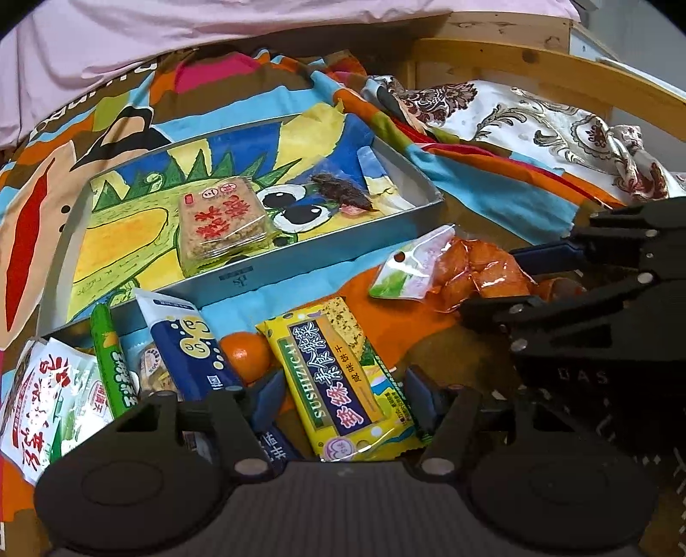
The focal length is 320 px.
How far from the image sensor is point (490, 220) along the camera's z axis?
10.22 inches

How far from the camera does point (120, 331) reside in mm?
192

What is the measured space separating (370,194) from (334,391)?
204 millimetres

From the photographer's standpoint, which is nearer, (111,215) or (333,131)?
(111,215)

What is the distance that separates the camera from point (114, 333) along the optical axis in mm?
158

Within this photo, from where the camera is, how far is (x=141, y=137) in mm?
340

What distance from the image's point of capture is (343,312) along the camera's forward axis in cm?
17.8

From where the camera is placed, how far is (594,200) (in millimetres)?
181

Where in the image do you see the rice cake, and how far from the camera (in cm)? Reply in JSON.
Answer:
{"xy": [225, 223], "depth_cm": 24.2}

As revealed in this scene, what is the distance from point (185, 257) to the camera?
0.229 meters

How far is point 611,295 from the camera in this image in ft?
0.291

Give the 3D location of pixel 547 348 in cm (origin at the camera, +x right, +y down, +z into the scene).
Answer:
(7.3, 1.8, 9.7)

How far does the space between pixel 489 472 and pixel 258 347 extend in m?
0.145

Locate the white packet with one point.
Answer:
(47, 403)

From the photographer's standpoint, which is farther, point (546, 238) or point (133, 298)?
point (546, 238)

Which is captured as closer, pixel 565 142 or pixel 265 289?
pixel 265 289

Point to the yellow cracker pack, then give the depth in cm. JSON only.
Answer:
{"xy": [343, 386], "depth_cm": 14.6}

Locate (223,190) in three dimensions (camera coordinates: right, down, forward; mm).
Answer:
(-117, -103, 277)

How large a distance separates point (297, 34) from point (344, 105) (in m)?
0.307

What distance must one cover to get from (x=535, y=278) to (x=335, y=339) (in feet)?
0.427
